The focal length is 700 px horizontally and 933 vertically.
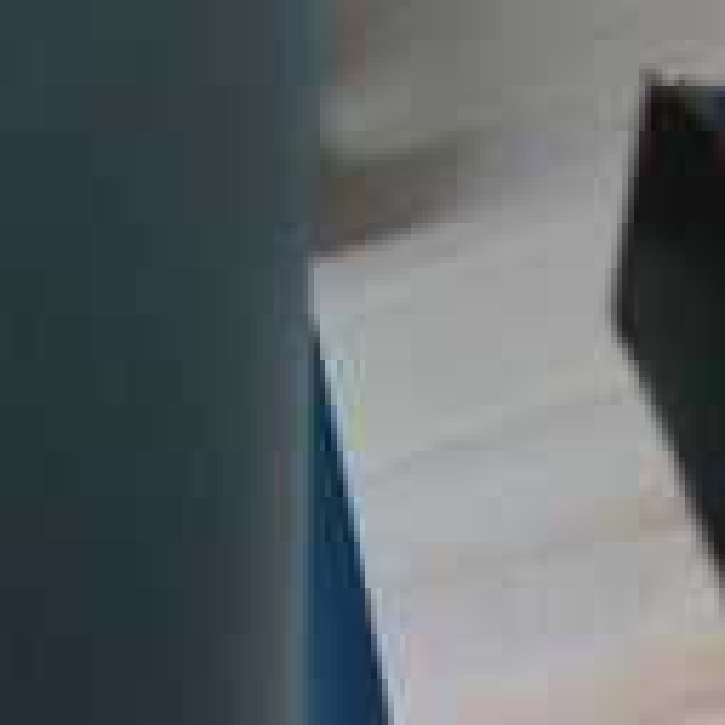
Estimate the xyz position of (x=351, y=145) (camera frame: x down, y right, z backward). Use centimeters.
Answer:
(-2.6, -0.2, -11.4)

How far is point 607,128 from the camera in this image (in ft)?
0.376

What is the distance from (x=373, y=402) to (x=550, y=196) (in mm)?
46

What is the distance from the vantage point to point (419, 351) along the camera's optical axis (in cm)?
13.6

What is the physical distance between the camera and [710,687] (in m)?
0.202

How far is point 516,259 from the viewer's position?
4.98 inches

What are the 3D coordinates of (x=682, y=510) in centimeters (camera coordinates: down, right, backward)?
(2.6, 7.3, -16.3)

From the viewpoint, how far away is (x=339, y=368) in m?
0.137

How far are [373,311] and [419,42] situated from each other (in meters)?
0.038

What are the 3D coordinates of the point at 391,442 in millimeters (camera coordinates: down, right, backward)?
(13, 6, -148)

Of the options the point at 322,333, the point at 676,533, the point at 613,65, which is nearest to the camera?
the point at 613,65

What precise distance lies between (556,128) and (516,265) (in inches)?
0.80

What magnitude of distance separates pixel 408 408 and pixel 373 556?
36mm

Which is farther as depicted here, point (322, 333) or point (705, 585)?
point (705, 585)

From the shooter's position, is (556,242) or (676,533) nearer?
(556,242)

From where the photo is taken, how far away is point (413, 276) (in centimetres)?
12.7

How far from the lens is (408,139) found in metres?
0.114

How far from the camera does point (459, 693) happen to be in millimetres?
198

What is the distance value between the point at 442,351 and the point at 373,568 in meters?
0.052

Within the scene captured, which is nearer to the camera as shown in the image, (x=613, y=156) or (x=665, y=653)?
(x=613, y=156)

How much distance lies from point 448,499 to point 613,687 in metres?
0.081

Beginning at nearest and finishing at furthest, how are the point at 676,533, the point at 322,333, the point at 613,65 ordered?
1. the point at 613,65
2. the point at 322,333
3. the point at 676,533

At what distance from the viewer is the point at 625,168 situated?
0.118m
